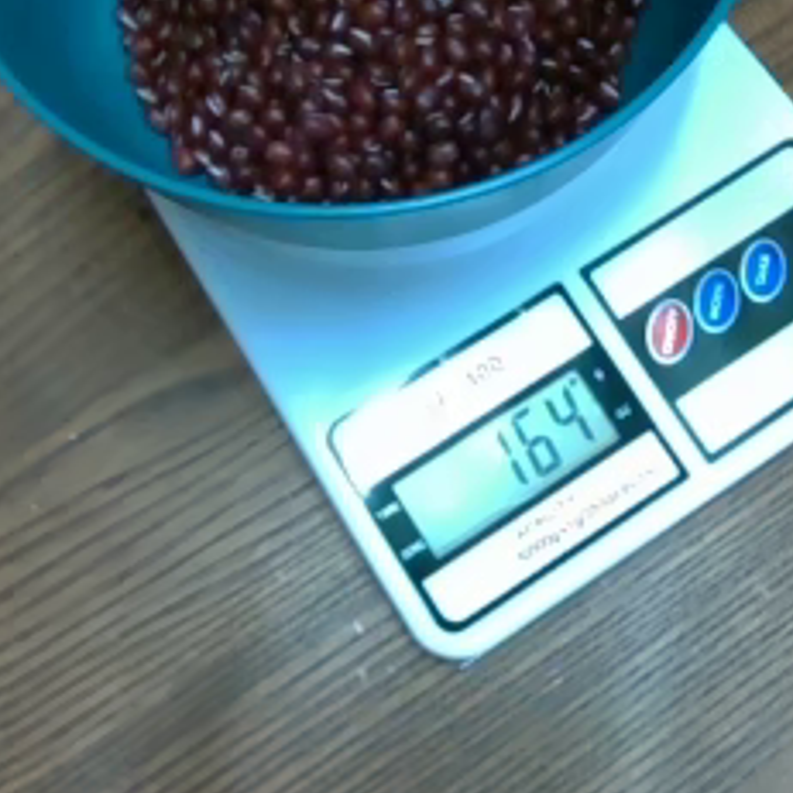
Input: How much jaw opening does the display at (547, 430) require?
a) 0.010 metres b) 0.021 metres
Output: b) 0.021 metres
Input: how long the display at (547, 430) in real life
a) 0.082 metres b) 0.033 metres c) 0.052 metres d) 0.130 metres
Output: c) 0.052 metres
